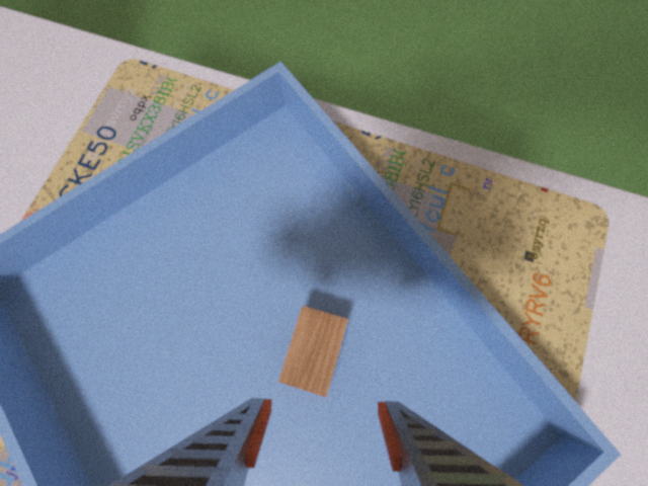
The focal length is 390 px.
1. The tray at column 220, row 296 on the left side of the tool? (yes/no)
yes
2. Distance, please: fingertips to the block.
63 mm
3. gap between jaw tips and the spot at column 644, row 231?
214 mm
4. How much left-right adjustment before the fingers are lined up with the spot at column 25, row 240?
left by 154 mm
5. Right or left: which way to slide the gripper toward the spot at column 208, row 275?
left
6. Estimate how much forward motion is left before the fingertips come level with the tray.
88 mm
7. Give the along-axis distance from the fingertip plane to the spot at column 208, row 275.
92 mm
